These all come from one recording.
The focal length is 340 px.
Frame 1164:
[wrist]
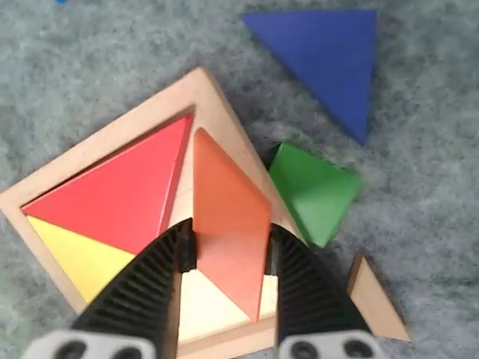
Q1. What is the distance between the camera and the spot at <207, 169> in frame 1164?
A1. Its depth is about 4.0 in.

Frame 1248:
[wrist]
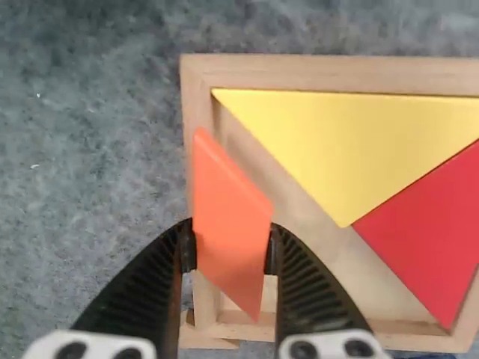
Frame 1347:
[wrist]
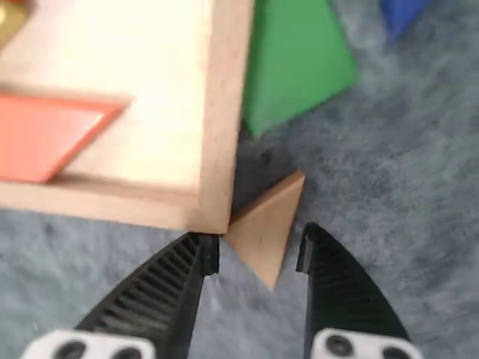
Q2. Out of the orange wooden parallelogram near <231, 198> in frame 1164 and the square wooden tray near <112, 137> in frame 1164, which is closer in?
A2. The orange wooden parallelogram is closer to the camera.

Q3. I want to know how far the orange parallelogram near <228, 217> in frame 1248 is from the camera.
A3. About 4.3 in from the camera.

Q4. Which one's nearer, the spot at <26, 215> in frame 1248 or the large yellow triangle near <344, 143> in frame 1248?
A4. Closer: the large yellow triangle near <344, 143> in frame 1248

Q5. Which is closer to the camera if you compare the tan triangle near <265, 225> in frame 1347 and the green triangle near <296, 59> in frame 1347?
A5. The green triangle is closer.

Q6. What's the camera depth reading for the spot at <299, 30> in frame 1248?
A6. Roughly 4.4 in from the viewpoint.

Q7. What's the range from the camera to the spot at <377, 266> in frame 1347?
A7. Its depth is about 5.2 in.

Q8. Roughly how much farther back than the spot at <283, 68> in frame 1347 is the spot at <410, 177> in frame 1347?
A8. Just about 0.8 in.

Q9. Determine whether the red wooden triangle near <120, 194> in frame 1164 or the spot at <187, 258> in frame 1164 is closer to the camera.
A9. The spot at <187, 258> in frame 1164, by the look of it.

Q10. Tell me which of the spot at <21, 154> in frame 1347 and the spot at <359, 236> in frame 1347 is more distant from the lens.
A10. The spot at <359, 236> in frame 1347 sits farther back.

